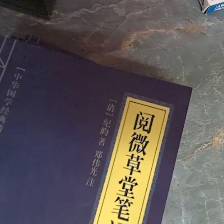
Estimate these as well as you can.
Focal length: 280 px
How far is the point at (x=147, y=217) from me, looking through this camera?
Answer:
18.4 cm.
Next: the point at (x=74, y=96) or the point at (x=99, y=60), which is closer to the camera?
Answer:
The point at (x=74, y=96).
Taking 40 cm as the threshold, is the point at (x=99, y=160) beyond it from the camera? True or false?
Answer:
False.
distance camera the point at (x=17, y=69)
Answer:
21.1 cm.
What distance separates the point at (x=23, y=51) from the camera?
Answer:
21.3 cm.
